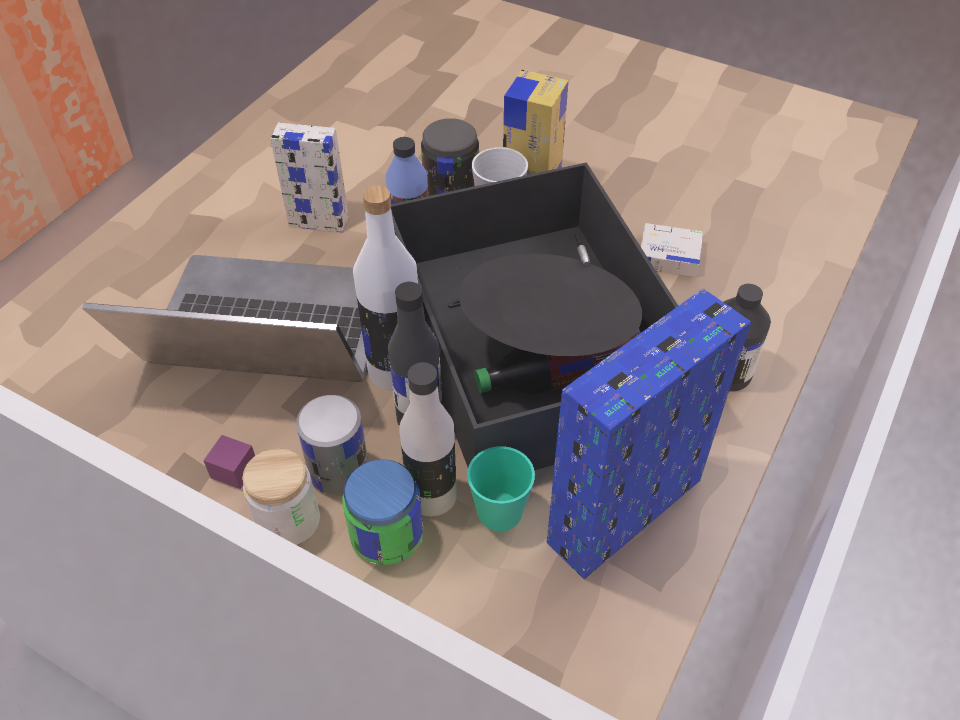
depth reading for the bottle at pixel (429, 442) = 100 cm
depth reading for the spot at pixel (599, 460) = 88 cm
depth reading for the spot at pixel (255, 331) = 109 cm
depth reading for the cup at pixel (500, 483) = 111 cm
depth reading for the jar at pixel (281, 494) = 101 cm
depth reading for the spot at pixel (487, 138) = 158 cm
